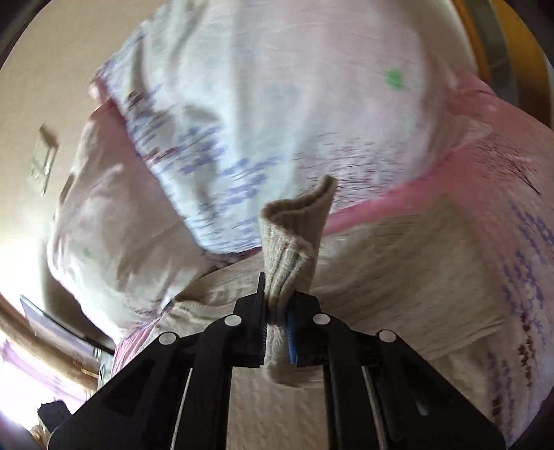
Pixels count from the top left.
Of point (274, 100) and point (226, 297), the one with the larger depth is point (226, 297).
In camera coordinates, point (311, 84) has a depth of 174 millimetres.
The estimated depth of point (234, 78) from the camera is 179 millimetres.
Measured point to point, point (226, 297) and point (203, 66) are 302 millimetres apart.
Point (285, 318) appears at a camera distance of 96 millimetres.
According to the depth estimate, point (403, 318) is 133 millimetres from the camera.
